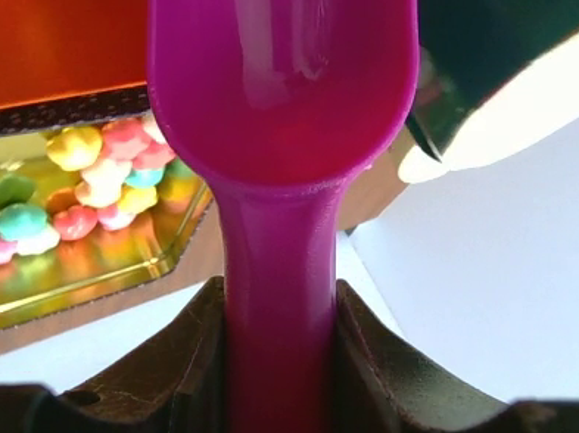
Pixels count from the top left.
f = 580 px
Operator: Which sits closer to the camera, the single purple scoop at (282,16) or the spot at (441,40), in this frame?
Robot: single purple scoop at (282,16)
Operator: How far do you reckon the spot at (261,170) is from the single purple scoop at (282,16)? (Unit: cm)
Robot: 2.6
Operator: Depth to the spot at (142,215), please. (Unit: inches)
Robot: 13.1
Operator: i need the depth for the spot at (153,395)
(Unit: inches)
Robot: 2.9
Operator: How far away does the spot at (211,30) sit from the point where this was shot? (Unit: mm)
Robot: 96
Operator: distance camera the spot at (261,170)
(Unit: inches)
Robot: 3.7
